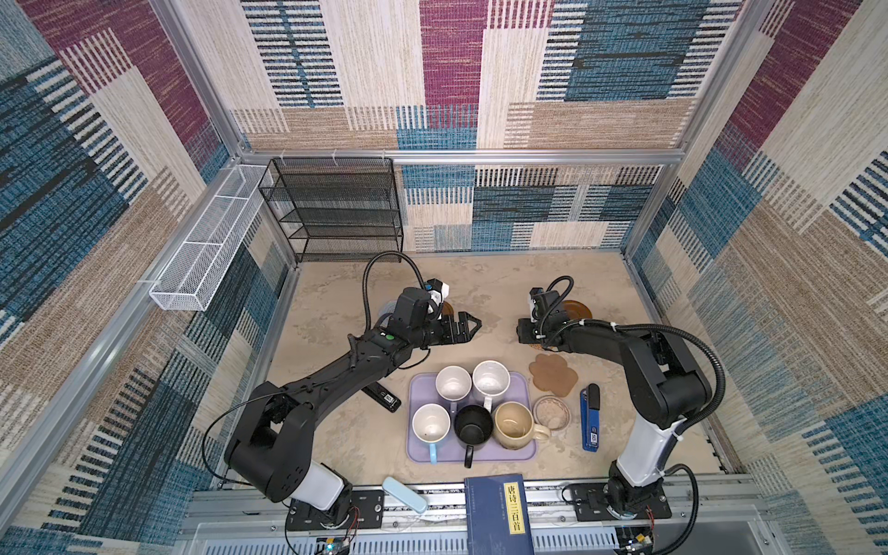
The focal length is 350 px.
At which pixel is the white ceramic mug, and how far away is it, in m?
(491, 379), 0.911 m
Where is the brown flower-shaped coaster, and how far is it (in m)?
(551, 373), 0.934 m
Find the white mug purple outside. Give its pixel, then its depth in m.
(453, 384), 0.900 m
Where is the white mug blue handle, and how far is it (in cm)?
(431, 422), 84.9 cm
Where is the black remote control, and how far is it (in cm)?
(387, 400), 86.5 cm
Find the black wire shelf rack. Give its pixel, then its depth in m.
(330, 208), 1.113 m
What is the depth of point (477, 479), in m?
0.78
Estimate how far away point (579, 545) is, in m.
0.71
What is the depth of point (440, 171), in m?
1.02
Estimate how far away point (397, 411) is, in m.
0.89
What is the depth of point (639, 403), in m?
0.54
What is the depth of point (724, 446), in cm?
86.0
